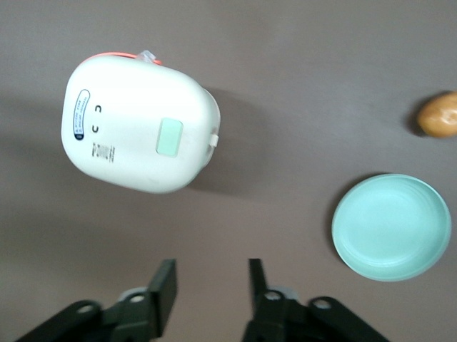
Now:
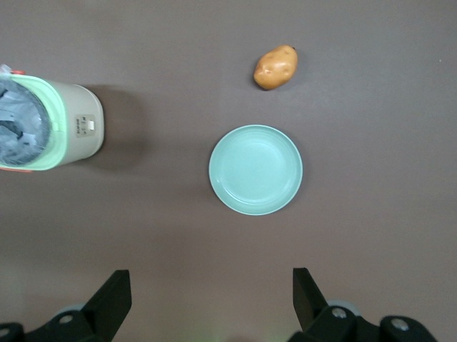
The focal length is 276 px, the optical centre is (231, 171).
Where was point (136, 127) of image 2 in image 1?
[251, 148]
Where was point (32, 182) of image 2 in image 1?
[104, 187]
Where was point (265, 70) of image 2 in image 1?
[446, 117]
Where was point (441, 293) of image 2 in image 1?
out of view
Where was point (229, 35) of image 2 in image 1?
[395, 64]
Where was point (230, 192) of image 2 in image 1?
[348, 245]
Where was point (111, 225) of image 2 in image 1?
[189, 255]
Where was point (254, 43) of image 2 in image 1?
[422, 79]
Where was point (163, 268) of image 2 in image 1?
[240, 315]
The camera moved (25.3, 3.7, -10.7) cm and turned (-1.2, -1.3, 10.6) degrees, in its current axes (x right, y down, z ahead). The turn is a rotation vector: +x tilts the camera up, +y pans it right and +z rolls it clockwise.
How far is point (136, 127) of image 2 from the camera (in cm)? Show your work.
Match in image 1: (251, 148)
Lens distortion: small
Corrected for the turn = (251, 148) rotated by (1.2, 1.3, -10.6) degrees = (252, 138)
Shift in x = 252 - 136 = 116 px
Pixels from centre = 252 - 231 = 21 px
Depth = (focal length * move right - pixels from centre * move ahead) / shift = (276 * 25.3 - 21 * (-10.7)) / 116 = (6982.8 - (-224.7)) / 116 = 7207.5 / 116 = 62.1 cm
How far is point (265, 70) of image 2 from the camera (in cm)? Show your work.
Match in image 1: (446, 117)
Lens distortion: small
Corrected for the turn = (446, 117) rotated by (1.2, 1.3, -10.6) degrees = (443, 70)
Shift in x = 443 - 265 = 178 px
Pixels from centre = 443 - 231 = 212 px
Depth = (focal length * move right - pixels from centre * move ahead) / shift = (276 * 25.3 - 212 * (-10.7)) / 178 = (6982.8 - (-2268.4)) / 178 = 9251.2 / 178 = 52.0 cm
